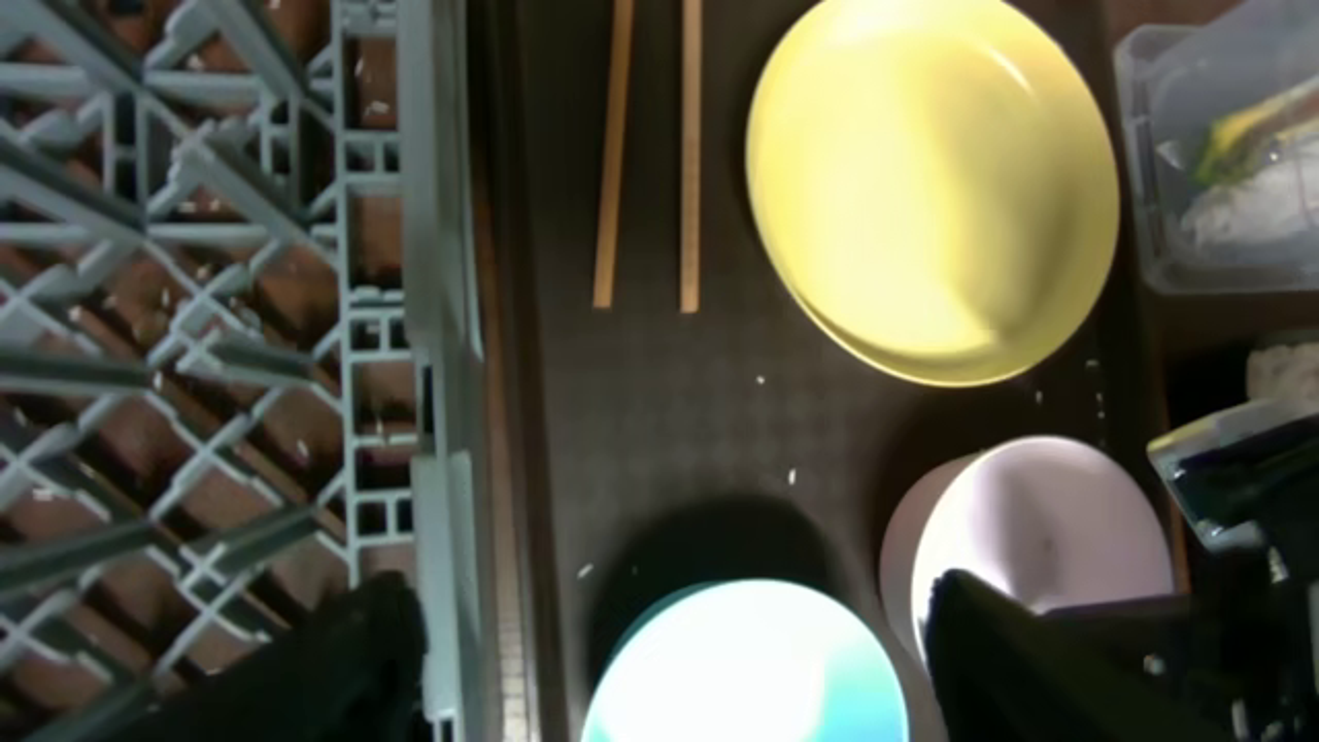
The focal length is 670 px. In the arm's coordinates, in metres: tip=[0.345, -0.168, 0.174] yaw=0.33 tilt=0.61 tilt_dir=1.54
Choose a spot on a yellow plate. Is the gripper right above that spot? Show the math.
Yellow plate: at (932, 172)
Where the gripper would land: (556, 501)
Error right in the picture ≈ 0.170 m
Error up in the picture ≈ 0.150 m
Picture right, in the arm's axes = (cos(yaw), sin(yaw)) = (cos(0.33), sin(0.33)) = (0.946, 0.324)
Picture up, in the arm's axes = (-sin(yaw), cos(yaw)) = (-0.324, 0.946)
Move = error right × picture right + error up × picture up = 0.170 × (0.946, 0.324) + 0.150 × (-0.324, 0.946) = (0.112, 0.197) m
Goal = tip + move = (0.345, -0.168) + (0.112, 0.197) = (0.457, 0.029) m
Distance to move = √(0.112² + 0.197²) = 0.227 m
Lined up (within 0.02 m)? 0.227 ≥ 0.02, so no
